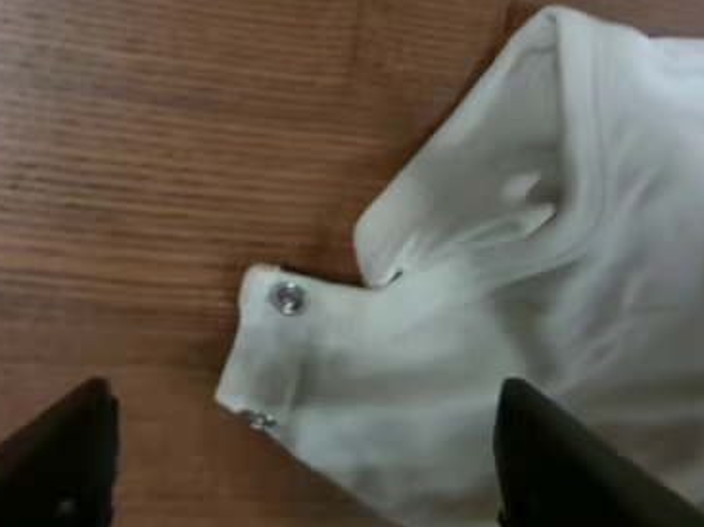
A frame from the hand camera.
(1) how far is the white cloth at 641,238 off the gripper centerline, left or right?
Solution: right 96 millimeters
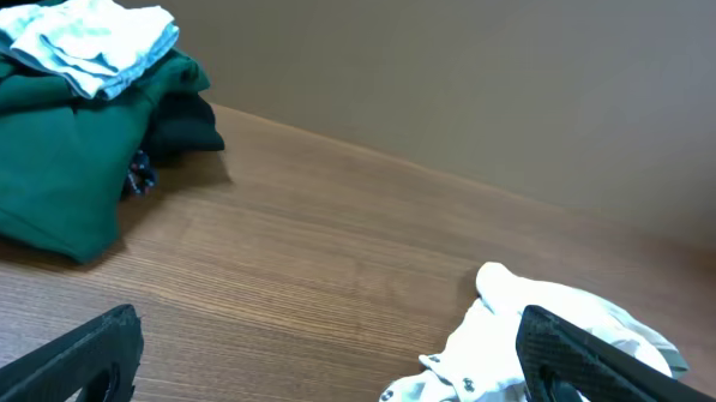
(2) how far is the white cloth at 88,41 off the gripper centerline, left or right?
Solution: left 204 millimeters
